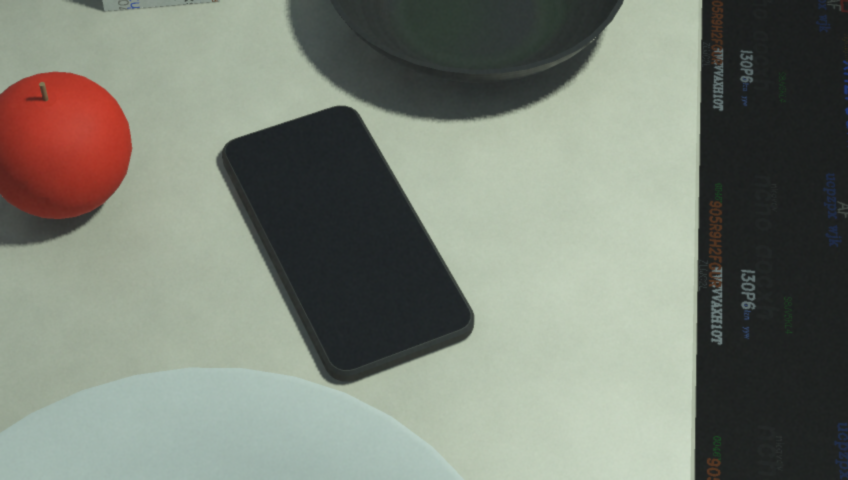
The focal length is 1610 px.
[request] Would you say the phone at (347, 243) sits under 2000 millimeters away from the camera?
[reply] yes
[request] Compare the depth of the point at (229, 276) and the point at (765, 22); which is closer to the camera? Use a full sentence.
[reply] Between the point at (229, 276) and the point at (765, 22), the one more in the foreground is the point at (229, 276).
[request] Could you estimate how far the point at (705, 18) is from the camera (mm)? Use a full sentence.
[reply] The point at (705, 18) appears at a camera distance of 1857 millimeters.
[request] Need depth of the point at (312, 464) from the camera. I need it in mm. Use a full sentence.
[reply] In this image, the depth of the point at (312, 464) is roughly 681 millimeters.
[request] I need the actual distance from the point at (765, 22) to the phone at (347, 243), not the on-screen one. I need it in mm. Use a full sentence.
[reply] Taking depth into account, the point at (765, 22) and the phone at (347, 243) are 1205 millimeters apart.
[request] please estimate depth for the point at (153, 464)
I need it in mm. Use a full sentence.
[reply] The distance from the camera to the point at (153, 464) is 682 millimeters.
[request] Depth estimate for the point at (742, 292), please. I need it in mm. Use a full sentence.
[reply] The estimated depth of the point at (742, 292) from the camera is 1624 millimeters.
